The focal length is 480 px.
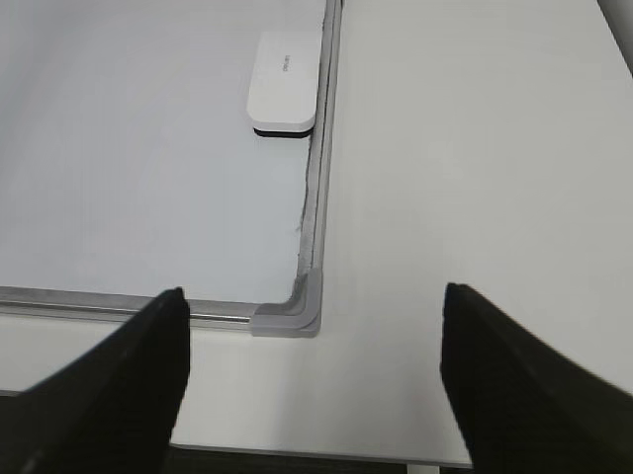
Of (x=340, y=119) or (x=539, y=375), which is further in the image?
(x=340, y=119)

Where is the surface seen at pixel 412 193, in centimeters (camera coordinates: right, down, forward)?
(7.8, -2.2, 39.9)

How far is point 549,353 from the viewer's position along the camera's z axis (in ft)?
0.28

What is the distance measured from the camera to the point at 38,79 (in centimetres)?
47.8

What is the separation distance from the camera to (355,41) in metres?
0.52

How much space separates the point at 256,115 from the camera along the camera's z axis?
415 mm

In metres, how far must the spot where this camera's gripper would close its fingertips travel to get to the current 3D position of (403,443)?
0.21

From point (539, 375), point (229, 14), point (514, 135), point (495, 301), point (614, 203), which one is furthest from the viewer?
point (229, 14)

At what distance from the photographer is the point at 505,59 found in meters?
0.49

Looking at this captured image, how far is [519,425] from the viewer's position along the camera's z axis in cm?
8.0

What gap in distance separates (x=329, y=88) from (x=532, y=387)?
0.42 metres

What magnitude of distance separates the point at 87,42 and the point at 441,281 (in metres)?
0.43

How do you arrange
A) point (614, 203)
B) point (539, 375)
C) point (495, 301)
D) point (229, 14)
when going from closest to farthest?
point (539, 375), point (495, 301), point (614, 203), point (229, 14)

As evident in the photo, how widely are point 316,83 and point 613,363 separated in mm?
313

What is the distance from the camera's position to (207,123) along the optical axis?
0.44 meters

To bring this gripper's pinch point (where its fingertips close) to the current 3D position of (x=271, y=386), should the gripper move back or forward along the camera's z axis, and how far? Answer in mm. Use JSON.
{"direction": "forward", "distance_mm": 191}

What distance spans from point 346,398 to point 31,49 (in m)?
0.47

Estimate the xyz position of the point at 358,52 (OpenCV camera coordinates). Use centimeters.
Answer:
(4.1, -17.3, 50.5)

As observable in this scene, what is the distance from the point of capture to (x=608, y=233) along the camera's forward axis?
374 mm

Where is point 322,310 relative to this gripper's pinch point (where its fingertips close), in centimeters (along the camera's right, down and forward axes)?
(0.4, 3.9, 22.0)

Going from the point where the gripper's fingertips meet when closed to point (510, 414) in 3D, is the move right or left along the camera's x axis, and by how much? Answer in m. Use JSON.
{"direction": "right", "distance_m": 0.034}

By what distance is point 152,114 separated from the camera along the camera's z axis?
0.45m

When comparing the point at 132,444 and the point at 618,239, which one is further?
the point at 618,239

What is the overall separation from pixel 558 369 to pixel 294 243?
0.953 ft

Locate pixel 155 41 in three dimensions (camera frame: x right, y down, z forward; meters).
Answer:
(-0.170, -0.186, 0.511)

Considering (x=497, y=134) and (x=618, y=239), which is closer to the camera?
(x=618, y=239)

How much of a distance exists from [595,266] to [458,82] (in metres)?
0.21
